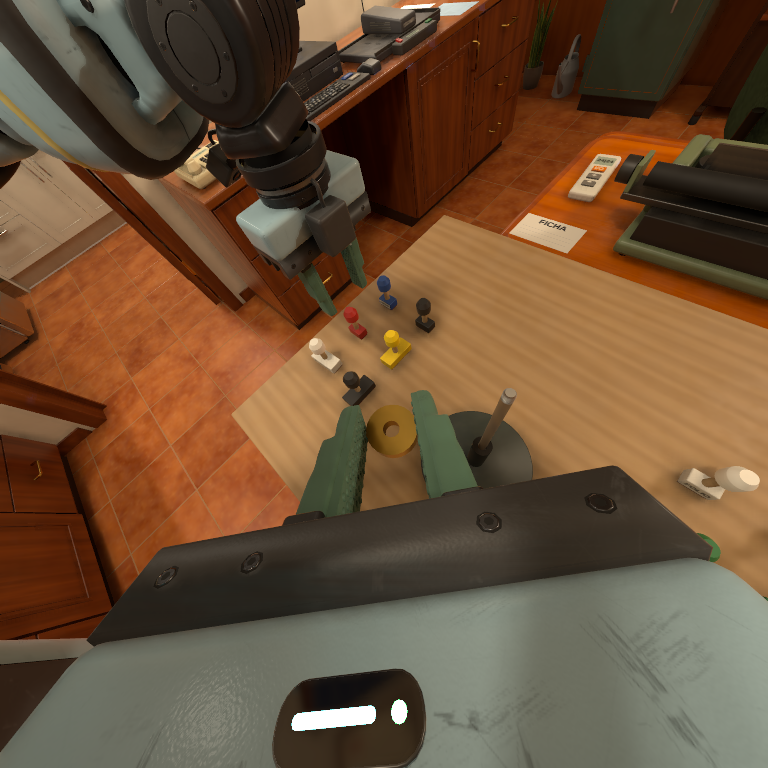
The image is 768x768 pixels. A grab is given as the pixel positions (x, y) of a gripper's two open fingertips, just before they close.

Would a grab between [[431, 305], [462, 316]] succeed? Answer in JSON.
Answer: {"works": false, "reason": "slips"}

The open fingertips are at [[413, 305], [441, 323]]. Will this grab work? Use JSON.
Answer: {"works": true}

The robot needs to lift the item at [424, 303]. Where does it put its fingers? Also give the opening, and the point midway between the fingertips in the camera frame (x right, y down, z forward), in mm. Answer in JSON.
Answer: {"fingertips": [[411, 317], [437, 314]], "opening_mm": 43, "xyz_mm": [66, -111, 445]}

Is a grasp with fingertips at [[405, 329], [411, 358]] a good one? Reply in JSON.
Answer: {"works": false, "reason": "slips"}

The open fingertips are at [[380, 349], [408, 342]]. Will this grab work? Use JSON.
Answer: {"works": true}

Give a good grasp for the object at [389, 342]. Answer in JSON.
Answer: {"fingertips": [[381, 350], [407, 342]]}

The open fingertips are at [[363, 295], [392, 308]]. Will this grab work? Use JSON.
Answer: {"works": false, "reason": "slips"}

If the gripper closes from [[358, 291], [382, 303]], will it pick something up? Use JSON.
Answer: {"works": false, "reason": "slips"}

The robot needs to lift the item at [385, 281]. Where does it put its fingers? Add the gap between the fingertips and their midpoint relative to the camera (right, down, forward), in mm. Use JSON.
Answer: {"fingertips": [[374, 296], [397, 289]], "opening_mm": 43, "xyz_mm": [4, -161, 484]}

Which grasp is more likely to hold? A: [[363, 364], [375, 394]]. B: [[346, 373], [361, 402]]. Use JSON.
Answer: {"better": "B", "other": "slips"}

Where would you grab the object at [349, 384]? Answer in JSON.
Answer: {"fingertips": [[344, 394], [367, 378]]}

